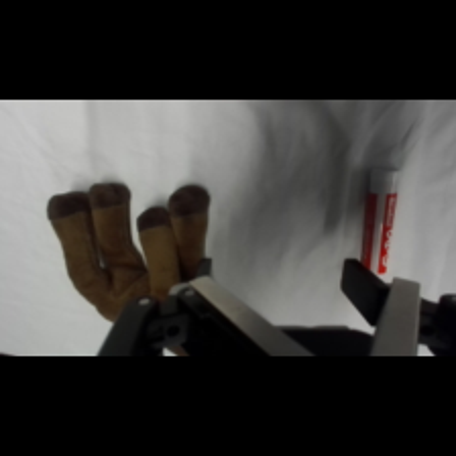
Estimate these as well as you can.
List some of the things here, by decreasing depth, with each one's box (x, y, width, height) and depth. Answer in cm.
1. brown stuffed toy: [47, 183, 163, 139], 22.2 cm
2. red and white tube: [362, 169, 37, 106], 18.8 cm

